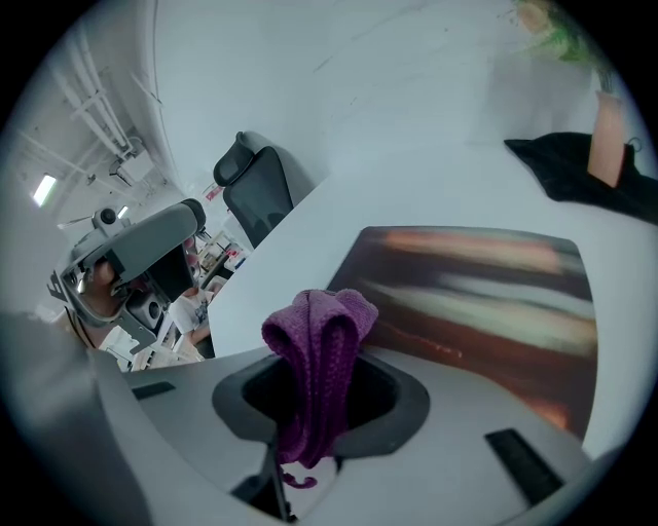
camera to point [325, 278] distance pls
Report lengths in cm. Leave out the unit.
18.8
At what distance from the camera does the white worktop near [298, 256] appear (cm)? Leave out the unit.
26.0
Depth reading at point [302, 177] (cm)? Leave out the unit.
62.9
